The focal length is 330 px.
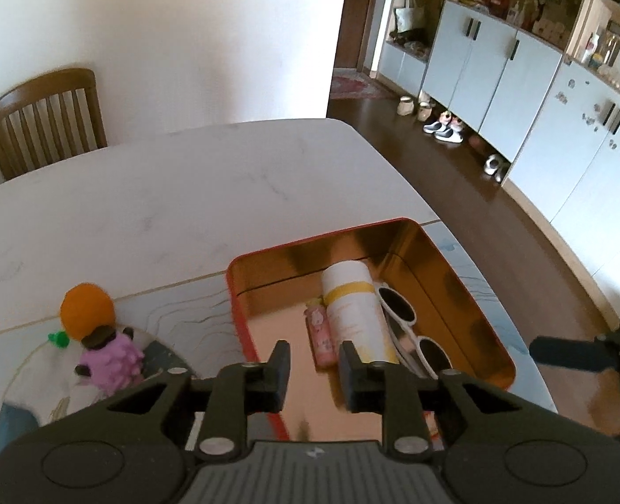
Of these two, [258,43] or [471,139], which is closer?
[258,43]

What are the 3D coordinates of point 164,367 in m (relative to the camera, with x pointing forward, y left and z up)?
(0.249, 0.124, -0.096)

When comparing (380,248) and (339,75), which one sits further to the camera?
(339,75)

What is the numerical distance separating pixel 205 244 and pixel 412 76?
2.578 meters

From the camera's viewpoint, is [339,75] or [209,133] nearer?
[209,133]

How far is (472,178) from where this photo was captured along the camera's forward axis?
184.6 centimetres

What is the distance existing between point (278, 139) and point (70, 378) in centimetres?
41.5

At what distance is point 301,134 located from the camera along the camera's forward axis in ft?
1.628

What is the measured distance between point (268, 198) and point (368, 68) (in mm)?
2861

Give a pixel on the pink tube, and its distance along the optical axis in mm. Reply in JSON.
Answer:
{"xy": [320, 333], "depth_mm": 260}

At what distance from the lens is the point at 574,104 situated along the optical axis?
1.158 meters

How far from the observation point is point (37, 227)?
0.328 m

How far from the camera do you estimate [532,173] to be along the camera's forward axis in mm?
1573

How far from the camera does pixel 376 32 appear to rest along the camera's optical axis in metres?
2.393

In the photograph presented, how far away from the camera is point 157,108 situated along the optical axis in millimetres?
984

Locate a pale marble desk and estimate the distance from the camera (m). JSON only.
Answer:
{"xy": [163, 205], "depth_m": 0.369}

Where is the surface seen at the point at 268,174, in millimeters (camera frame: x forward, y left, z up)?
(423, 54, 101)

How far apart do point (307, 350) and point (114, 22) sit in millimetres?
1067

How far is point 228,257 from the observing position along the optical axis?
33.1cm
